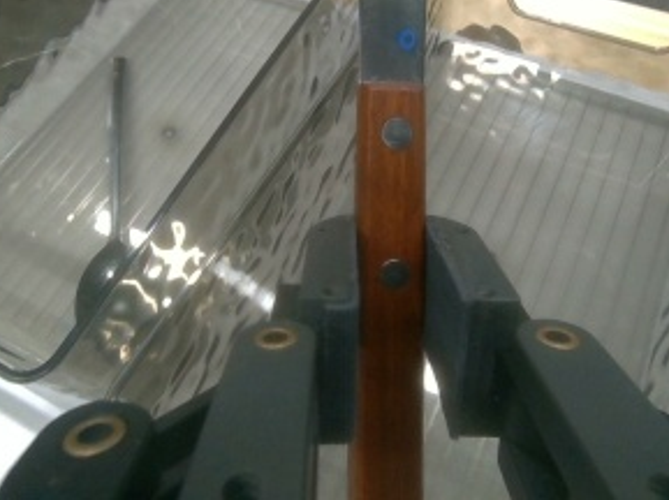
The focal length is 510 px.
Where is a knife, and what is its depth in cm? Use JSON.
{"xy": [390, 177], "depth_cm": 8.5}
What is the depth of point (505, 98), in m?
0.28
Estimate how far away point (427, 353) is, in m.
0.09
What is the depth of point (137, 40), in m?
0.31
